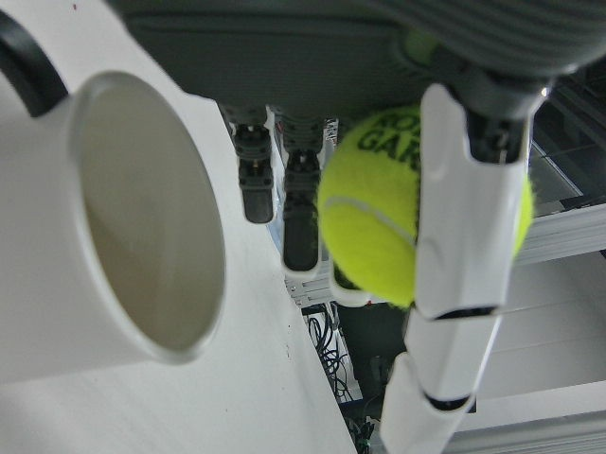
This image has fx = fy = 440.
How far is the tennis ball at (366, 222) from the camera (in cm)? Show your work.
Actual span ≈ 4.1 cm
Edge pixels: (364, 289), (371, 116)
Span in the image = √((371 − 364)² + (289 − 116)²) = 173 px
Depth = focal length × actual span / span in the image = 440 × 4.1 / 173 = 10.4 cm
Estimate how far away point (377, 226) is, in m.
0.098
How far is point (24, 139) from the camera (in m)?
0.118
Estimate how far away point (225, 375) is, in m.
0.395
